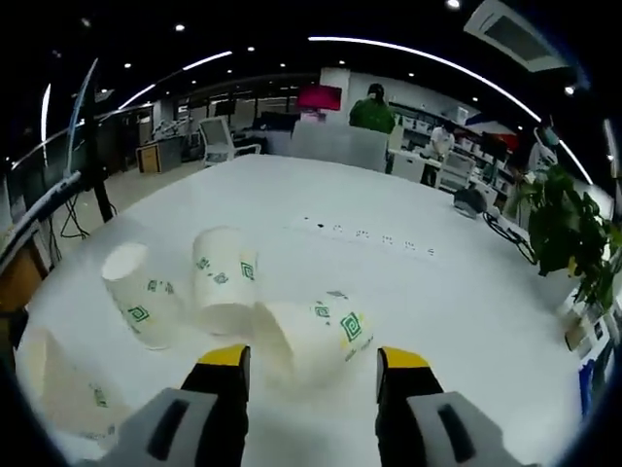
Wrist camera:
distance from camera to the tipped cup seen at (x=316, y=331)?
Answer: 0.114 metres, roughly.
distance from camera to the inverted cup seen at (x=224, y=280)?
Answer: 0.151 metres, roughly.
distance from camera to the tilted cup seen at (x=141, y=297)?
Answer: 0.115 metres, roughly.
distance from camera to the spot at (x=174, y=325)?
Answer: 0.151 metres, roughly.
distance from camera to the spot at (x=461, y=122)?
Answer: 2.951 metres, roughly.
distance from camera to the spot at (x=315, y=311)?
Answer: 0.125 metres, roughly.
